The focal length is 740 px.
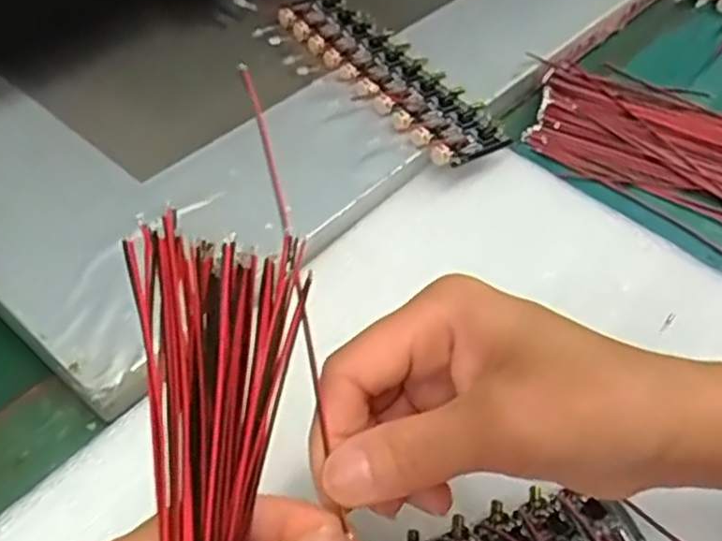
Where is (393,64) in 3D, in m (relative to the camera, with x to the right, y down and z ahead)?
(0.018, -0.115, 0.412)

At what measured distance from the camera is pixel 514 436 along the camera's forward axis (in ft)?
0.575

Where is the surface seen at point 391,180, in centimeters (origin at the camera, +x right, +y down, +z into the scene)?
(1.5, -4.4, 36.0)

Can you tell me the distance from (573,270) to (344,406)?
182mm

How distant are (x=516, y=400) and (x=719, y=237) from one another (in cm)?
25.4

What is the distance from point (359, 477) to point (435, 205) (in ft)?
0.647

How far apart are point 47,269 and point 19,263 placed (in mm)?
12

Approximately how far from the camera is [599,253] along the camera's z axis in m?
0.348

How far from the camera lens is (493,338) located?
188 millimetres

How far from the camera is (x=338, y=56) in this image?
1.349 feet

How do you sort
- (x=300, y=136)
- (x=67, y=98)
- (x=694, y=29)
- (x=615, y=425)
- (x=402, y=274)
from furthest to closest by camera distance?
1. (x=694, y=29)
2. (x=67, y=98)
3. (x=300, y=136)
4. (x=402, y=274)
5. (x=615, y=425)

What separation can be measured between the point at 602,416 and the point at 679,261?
0.202 m

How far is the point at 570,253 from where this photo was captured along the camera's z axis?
1.136ft

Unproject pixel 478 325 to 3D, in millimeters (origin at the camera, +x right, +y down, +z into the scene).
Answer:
(31, 14, 190)

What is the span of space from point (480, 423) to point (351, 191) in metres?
0.195

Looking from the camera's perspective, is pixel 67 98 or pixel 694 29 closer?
pixel 67 98

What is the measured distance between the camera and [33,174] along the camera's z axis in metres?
0.345

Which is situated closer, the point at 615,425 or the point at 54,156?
the point at 615,425

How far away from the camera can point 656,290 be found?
334 millimetres

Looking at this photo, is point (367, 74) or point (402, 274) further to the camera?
point (367, 74)

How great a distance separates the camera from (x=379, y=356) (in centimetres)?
19.4

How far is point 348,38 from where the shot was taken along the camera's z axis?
0.426 metres

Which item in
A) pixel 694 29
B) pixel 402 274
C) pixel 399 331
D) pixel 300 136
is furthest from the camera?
pixel 694 29
